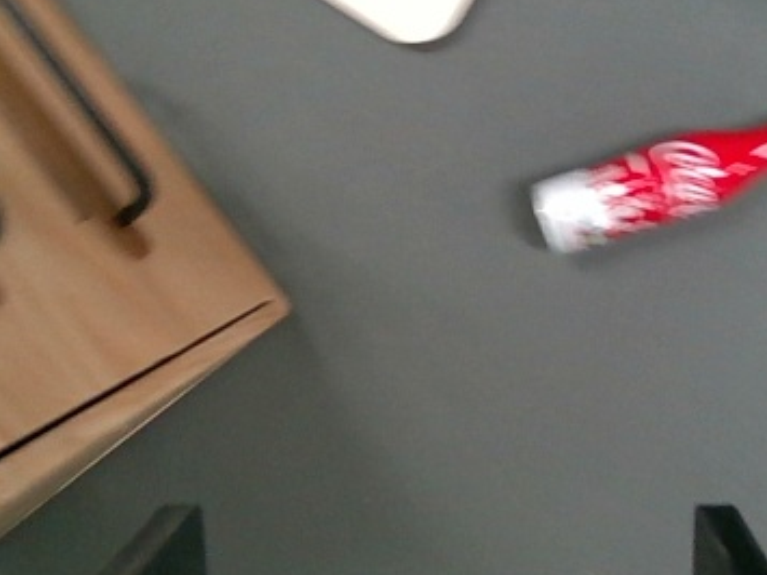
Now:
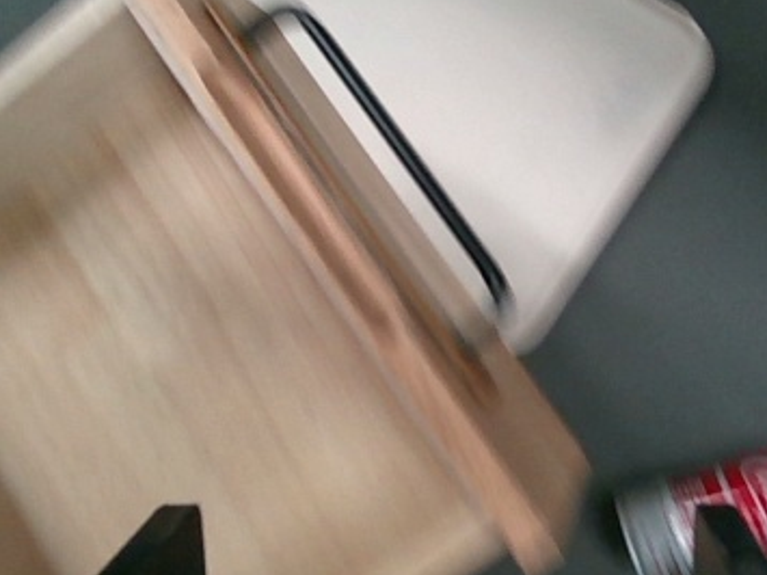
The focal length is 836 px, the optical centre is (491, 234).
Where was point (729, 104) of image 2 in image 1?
out of view
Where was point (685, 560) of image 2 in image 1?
[596, 235]
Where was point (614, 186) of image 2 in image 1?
out of view
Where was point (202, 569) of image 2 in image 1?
on the gripper
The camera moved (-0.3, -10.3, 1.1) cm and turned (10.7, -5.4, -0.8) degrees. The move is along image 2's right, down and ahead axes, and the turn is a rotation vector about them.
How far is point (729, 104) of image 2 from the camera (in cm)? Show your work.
In image 1: out of view, so can't triangulate
Depth: about 57.3 cm
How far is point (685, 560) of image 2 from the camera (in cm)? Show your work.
In image 1: (596, 235)
Lens distortion: small
Corrected for the turn = (596, 235) rotated by (-10.7, 5.4, 0.8) degrees = (679, 397)
Shift in y = 397 - 560 = -163 px
Pixels from centre = 397 - 234 = 163 px
Depth = (focal length * move down - pixels from centre * move ahead) / shift = (836 * (-10.3) - 163 * 1.1) / (-163) = (-8610.8 - 179.3) / (-163) = -8790.1 / (-163) = 53.9 cm
